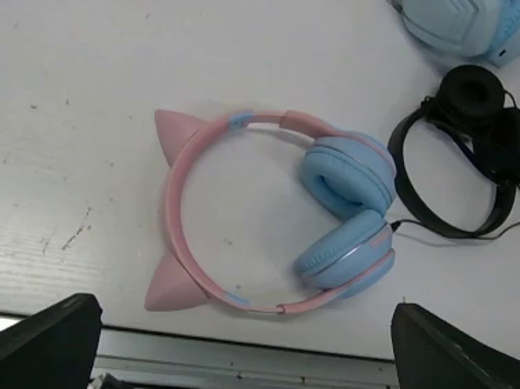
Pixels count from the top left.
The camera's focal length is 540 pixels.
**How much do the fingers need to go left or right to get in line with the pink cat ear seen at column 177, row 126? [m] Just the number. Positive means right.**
-0.072

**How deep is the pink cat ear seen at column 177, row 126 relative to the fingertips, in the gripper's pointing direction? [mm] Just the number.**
296

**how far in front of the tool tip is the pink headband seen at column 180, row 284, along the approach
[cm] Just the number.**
17.3

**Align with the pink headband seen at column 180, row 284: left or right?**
left

